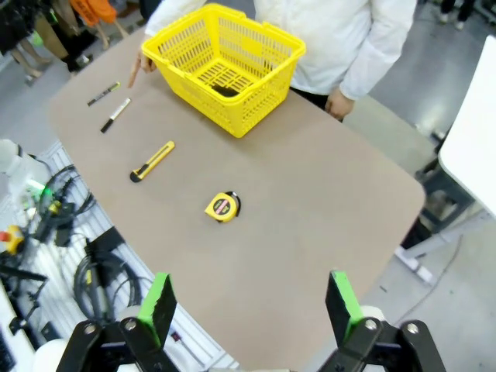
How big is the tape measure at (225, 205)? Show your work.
Real size ≈ 7.6 cm
Opposite edges: (215, 219), (236, 193)
Size in the image = √((236 − 215)² + (219 − 193)²) = 33 px
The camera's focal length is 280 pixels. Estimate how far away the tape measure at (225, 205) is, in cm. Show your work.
Distance from the camera = focal length × real size ÷ size in the image = 280 × 7.6 ÷ 33 = 64.5 cm
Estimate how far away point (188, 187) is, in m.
0.66
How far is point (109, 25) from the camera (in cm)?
249.1
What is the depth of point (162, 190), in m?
0.66
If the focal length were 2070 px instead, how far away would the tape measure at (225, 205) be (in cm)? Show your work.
Distance from the camera = focal length × real size ÷ size in the image = 2070 × 7.6 ÷ 33 = 476.7 cm
